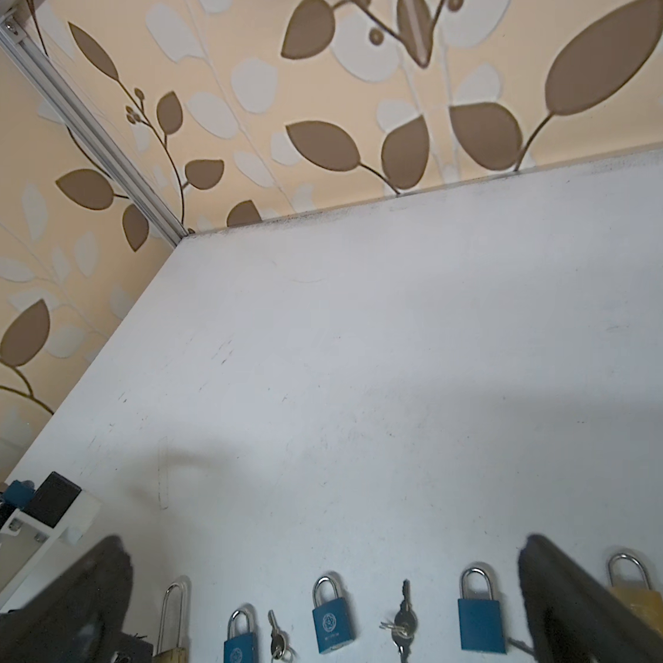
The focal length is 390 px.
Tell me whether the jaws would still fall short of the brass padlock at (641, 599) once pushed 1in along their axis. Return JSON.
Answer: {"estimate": true}
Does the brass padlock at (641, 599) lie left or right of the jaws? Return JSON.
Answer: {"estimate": "right"}
